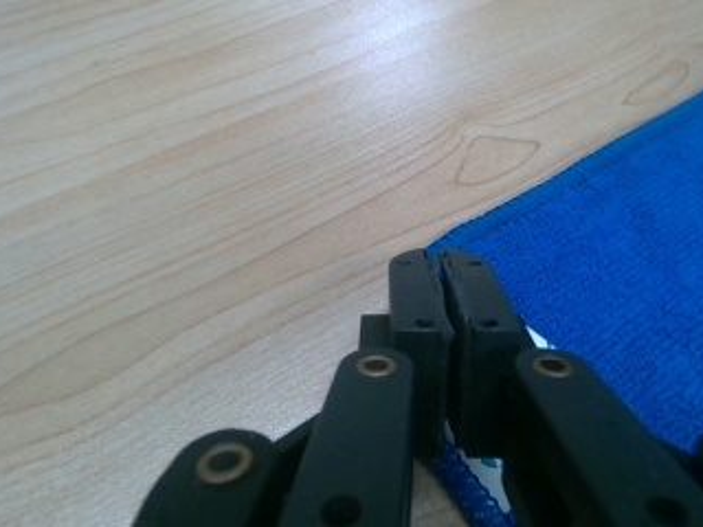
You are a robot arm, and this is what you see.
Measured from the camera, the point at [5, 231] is 12.5 cm away.
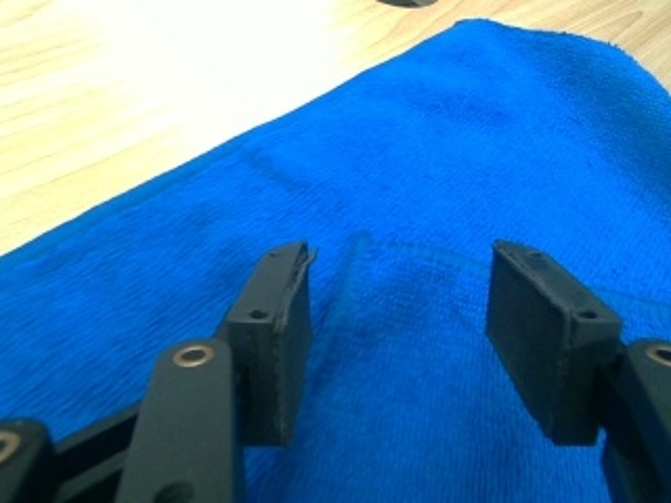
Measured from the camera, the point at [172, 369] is 6.5 cm away.
